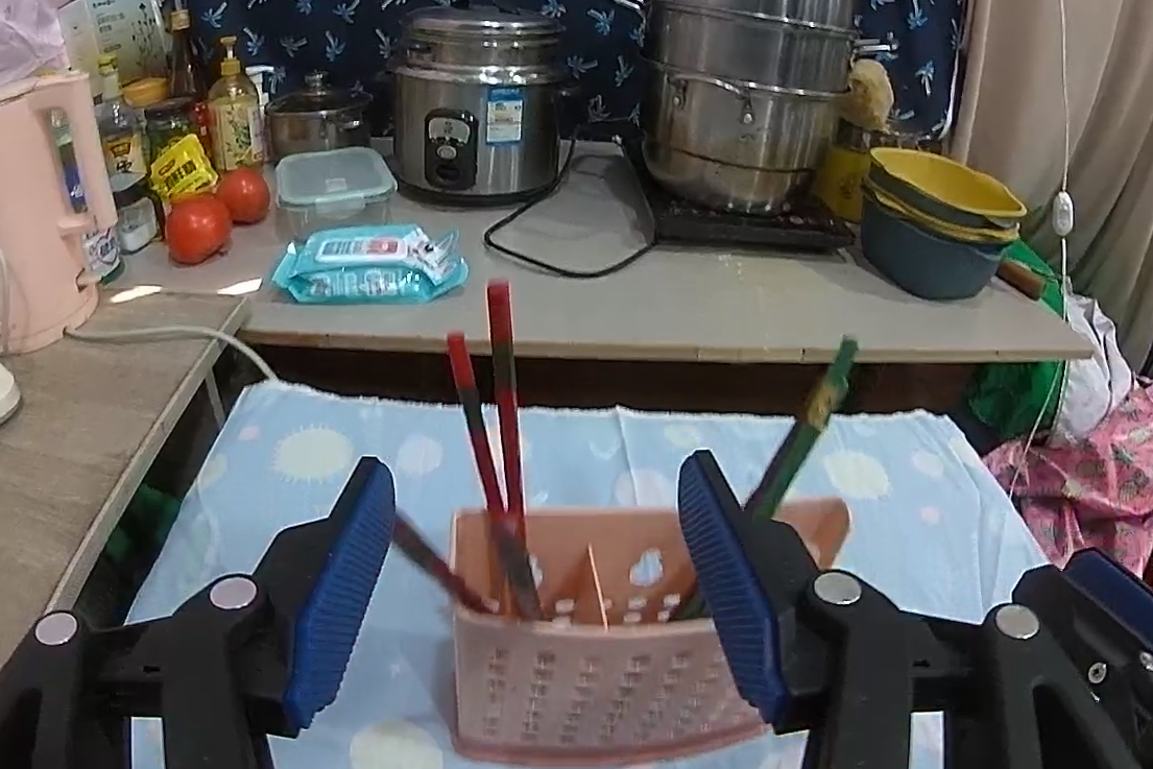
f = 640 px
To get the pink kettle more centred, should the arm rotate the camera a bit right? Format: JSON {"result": "no"}
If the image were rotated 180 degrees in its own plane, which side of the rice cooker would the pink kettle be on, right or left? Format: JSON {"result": "right"}
